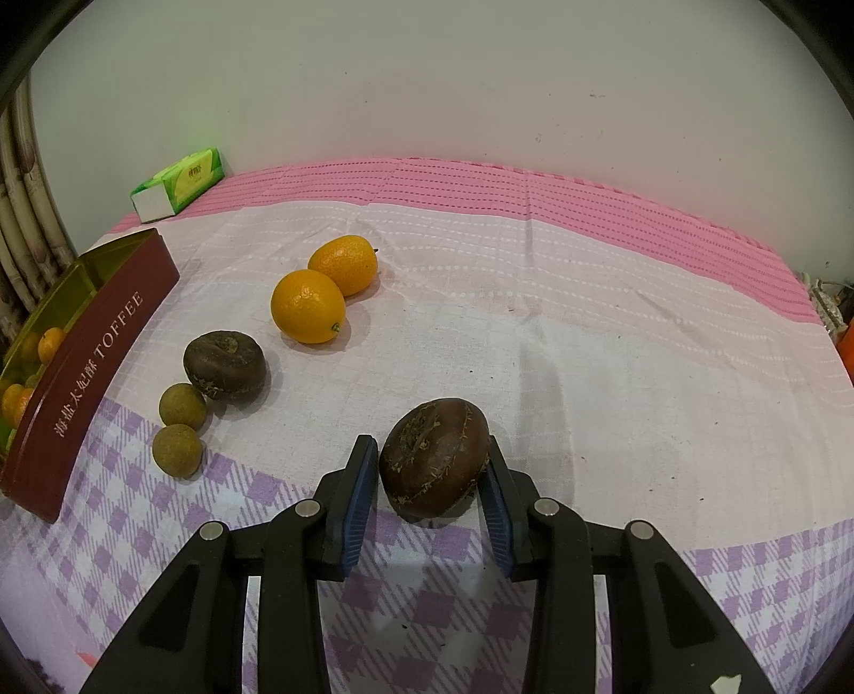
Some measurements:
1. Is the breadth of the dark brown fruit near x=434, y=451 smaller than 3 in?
Yes.
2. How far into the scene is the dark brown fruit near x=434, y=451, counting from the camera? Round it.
4 in.
